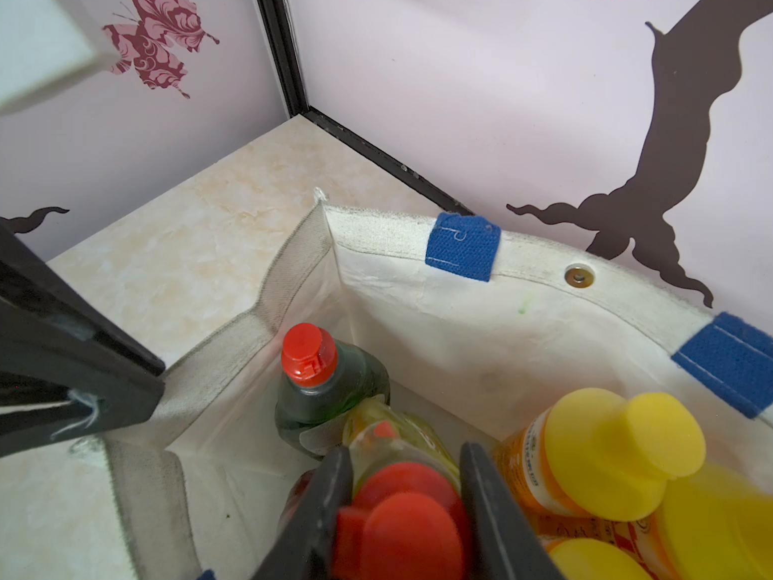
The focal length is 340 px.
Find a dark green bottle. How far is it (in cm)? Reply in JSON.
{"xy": [334, 375], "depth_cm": 20.0}
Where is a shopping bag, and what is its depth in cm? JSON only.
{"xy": [497, 320], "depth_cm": 24.2}
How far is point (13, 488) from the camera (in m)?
0.317
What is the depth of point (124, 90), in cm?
46.8
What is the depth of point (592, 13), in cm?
30.1
